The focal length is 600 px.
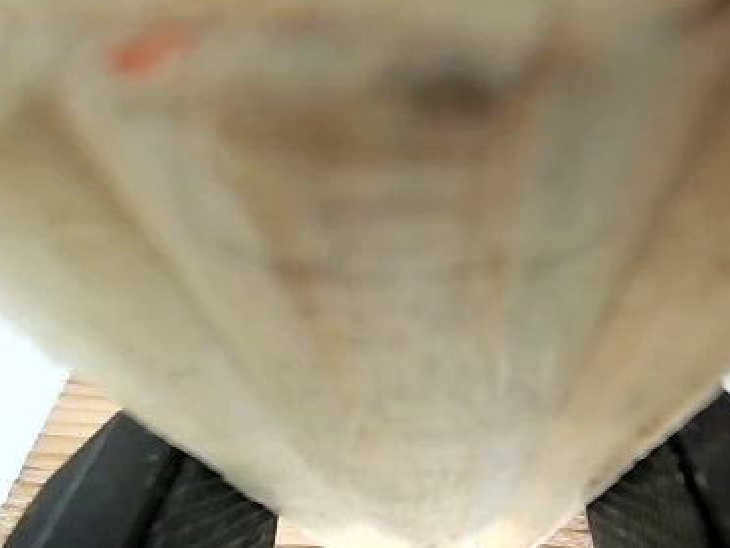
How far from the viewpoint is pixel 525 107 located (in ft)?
0.147

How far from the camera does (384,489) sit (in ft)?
0.223

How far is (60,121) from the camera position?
51 mm

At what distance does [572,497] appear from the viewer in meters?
0.071

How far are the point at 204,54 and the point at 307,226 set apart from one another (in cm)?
1.8

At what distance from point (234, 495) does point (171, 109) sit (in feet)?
0.150

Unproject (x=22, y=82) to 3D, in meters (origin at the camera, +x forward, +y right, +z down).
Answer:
(0.053, -0.029, -0.016)

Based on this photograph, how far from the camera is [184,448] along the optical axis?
0.217ft

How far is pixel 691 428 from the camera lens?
62 millimetres

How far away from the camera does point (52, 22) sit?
59 millimetres

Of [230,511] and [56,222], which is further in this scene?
[230,511]

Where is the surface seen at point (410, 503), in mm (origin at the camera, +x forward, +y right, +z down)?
(70, 5, 27)

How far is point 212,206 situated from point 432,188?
0.056 feet

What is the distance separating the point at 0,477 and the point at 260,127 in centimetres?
30.8

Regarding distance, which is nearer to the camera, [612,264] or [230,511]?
[612,264]

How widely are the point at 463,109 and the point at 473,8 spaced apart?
11mm

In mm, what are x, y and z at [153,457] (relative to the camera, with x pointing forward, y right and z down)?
(64, -21, 19)

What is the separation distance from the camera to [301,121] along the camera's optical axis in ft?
0.154

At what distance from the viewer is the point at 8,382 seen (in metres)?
0.323

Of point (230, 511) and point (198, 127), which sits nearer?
point (198, 127)
